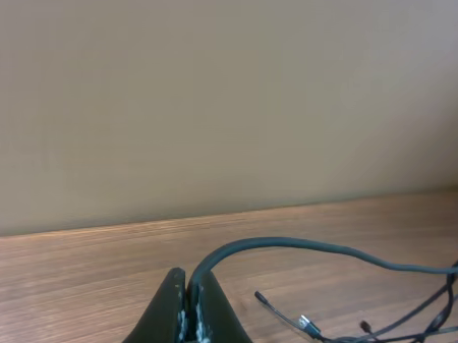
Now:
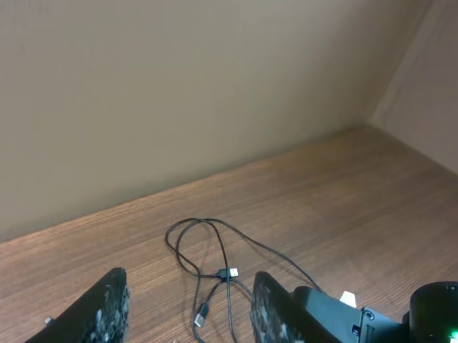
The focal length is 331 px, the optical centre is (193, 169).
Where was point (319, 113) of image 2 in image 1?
[434, 165]
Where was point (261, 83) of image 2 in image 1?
[393, 126]
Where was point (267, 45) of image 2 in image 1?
[412, 91]
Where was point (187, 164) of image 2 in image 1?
[303, 188]
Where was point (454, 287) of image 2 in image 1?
moved
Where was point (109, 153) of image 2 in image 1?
[247, 163]
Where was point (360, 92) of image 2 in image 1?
out of view
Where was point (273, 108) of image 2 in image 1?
[395, 151]
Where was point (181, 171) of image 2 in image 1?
[296, 193]
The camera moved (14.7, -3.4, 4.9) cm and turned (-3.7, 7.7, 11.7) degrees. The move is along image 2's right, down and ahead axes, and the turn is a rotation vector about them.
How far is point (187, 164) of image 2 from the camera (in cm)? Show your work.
In image 1: (303, 188)
Lens distortion: small
Without the rotation = (303, 188) rotated by (3.7, -7.7, -11.7) degrees = (255, 149)
Parallax in x = 255 - 187 = 68 px
Pixels from centre = 255 - 193 = 62 px
Depth = (focal length * move right - pixels from centre * move ahead) / parallax = (331 * 14.7 - 62 * 4.9) / 68 = (4865.7 - 303.8) / 68 = 4561.9 / 68 = 67.1 cm
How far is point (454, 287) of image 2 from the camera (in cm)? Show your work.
In image 1: it moved, so can't triangulate
Estimated depth ≈ 21.2 cm
